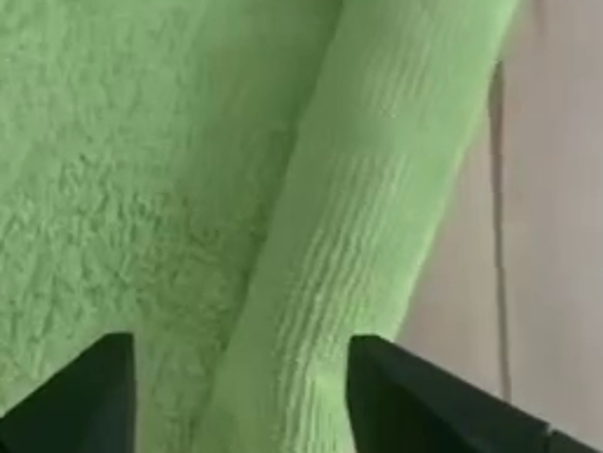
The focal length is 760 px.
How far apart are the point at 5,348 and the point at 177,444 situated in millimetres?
43

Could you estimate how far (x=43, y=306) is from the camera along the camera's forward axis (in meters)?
0.157

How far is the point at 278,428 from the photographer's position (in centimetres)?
16.1

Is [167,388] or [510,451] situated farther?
[167,388]

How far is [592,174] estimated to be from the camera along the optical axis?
194 millimetres

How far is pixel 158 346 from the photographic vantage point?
163 mm

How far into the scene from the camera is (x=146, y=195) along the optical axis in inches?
6.48

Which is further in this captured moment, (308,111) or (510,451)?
(308,111)

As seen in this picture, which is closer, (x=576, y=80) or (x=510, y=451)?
(x=510, y=451)

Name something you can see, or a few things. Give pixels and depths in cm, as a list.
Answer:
- roll (367, 219): 17.0 cm

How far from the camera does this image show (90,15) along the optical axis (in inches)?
6.45

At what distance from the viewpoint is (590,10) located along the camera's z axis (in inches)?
7.75

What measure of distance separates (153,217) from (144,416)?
1.71 inches

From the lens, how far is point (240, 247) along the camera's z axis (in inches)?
6.66

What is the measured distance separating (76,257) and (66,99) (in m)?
0.034

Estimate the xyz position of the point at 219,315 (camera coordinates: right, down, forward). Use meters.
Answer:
(-0.019, 0.020, 0.167)

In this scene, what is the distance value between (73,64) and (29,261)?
0.145ft

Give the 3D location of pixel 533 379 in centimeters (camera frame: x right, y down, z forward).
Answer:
(5.3, 3.6, 18.6)
